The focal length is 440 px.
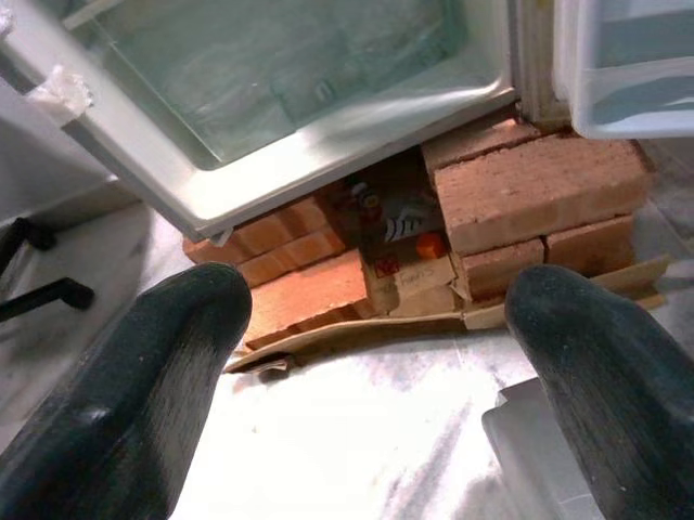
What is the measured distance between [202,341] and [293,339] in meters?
0.544

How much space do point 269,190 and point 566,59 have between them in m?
0.347

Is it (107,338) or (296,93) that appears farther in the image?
(296,93)

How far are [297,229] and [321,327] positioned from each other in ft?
0.490

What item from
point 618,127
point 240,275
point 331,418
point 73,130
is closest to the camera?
point 240,275

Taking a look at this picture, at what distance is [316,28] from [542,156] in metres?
0.287

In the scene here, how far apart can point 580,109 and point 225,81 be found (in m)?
0.377

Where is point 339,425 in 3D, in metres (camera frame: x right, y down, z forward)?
(-0.013, 0.227, 0.604)

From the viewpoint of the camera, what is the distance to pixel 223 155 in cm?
58.5

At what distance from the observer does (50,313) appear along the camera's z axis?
0.974 meters

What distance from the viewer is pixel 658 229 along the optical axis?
1.942 feet

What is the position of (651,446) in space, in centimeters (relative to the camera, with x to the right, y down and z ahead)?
(4.0, 2.5, 5.8)

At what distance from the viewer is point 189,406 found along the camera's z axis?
0.072m

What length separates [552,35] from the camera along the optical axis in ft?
1.280

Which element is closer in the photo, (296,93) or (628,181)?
(628,181)

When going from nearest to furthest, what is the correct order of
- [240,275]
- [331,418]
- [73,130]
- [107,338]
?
[107,338] → [240,275] → [73,130] → [331,418]

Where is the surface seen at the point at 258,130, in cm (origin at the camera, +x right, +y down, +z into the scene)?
(-11.8, -16.8, 56.9)

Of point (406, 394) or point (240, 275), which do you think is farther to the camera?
point (406, 394)

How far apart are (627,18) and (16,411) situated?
43.53 inches

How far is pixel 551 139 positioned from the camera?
0.487 m

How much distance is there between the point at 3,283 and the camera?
3.494 ft

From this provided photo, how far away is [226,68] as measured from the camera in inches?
19.61

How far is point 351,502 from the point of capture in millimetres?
547
